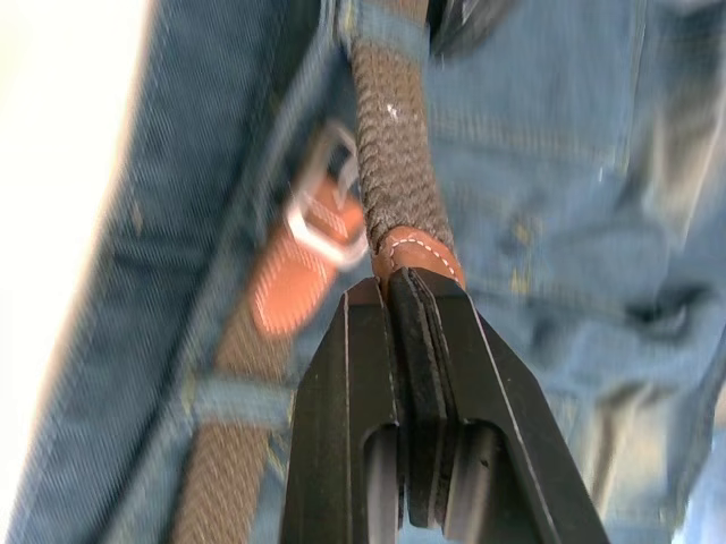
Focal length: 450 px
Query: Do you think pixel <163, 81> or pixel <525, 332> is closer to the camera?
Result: pixel <163, 81>
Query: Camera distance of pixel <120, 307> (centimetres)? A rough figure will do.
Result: 15 cm
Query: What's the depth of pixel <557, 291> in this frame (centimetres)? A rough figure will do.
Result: 25 cm
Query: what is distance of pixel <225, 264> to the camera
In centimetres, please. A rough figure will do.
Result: 15 cm
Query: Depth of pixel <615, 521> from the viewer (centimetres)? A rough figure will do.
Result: 31 cm
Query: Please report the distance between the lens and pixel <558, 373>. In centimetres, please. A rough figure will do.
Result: 25 cm
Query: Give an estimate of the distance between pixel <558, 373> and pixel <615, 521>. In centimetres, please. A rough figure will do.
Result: 15 cm
